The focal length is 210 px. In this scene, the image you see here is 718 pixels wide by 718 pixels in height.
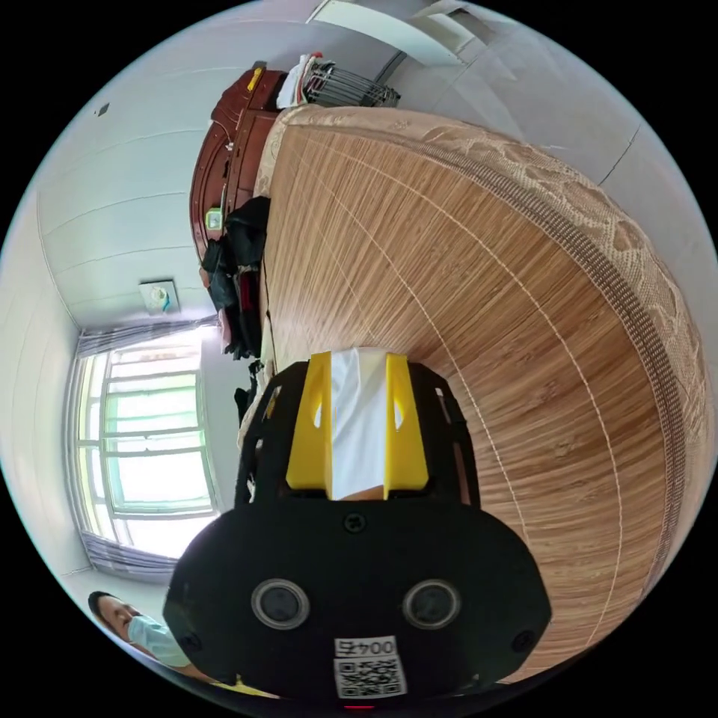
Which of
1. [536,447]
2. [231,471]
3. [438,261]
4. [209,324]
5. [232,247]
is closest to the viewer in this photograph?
[536,447]

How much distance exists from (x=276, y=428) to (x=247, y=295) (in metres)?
1.401

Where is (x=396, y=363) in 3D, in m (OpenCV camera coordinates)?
(0.018, -0.001, 0.108)

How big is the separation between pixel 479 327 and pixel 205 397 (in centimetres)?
239.1

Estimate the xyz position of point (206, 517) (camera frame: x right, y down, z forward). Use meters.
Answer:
(-1.417, 1.399, 1.266)

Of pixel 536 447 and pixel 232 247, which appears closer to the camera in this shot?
pixel 536 447

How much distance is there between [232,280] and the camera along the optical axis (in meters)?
1.166

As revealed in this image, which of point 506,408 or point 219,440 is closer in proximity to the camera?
point 506,408

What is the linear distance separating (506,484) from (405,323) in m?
0.138

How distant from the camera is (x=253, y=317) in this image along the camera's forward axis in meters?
1.189

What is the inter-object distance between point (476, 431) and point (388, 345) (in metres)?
0.105

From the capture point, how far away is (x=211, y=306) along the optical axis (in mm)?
2002

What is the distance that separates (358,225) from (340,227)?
48 mm

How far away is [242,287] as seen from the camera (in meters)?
1.181

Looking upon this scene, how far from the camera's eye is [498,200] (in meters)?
0.082

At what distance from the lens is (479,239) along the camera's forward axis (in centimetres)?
10.0

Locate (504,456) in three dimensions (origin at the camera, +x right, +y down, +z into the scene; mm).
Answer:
(85, 54, 99)

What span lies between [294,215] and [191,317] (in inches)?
93.15

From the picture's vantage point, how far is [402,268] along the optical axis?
160mm

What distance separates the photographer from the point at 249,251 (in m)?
1.023

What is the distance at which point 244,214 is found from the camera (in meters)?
0.938

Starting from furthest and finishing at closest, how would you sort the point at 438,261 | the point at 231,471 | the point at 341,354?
the point at 231,471 > the point at 341,354 > the point at 438,261

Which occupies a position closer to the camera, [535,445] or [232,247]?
[535,445]
